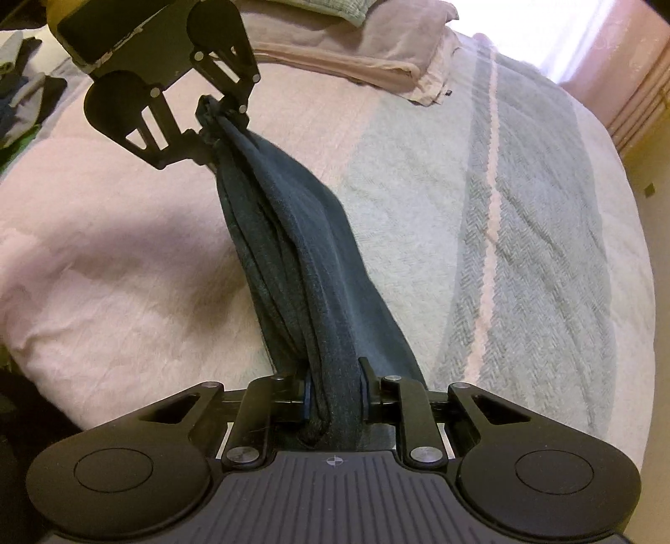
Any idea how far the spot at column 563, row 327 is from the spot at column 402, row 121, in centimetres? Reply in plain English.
Straight-line distance, the spot at column 563, row 327 to the spot at column 402, row 121: 47.6 centimetres.
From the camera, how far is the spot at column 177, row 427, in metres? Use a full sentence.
The distance between the lens and the spot at column 177, row 427 is 0.062 metres.
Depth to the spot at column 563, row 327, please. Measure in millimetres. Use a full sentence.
The spot at column 563, row 327 appears at a camera distance of 402 millimetres.
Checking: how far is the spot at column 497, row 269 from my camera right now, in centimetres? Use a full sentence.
Along the camera's viewing axis, the spot at column 497, row 269 is 42.5 centimetres out.
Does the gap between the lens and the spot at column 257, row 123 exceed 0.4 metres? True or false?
True
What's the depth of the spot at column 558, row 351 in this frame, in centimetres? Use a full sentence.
The spot at column 558, row 351 lies at roughly 38.6 centimetres from the camera.
